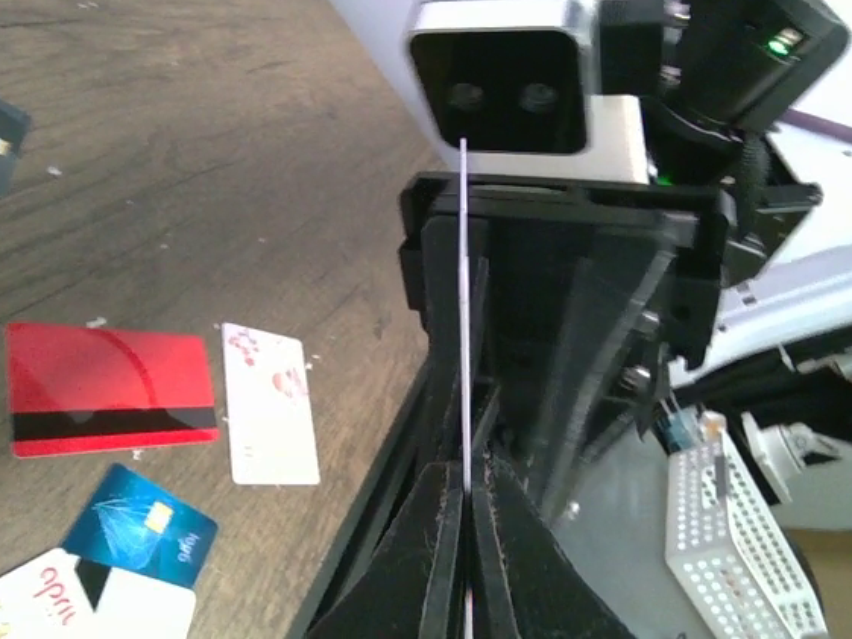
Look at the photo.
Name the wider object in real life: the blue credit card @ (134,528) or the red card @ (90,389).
the red card
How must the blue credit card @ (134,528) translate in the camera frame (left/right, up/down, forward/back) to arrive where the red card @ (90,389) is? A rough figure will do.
1 inch left, then 2 inches up, then 0 inches forward
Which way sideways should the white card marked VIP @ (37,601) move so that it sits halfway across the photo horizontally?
right
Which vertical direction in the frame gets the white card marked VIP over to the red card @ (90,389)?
up
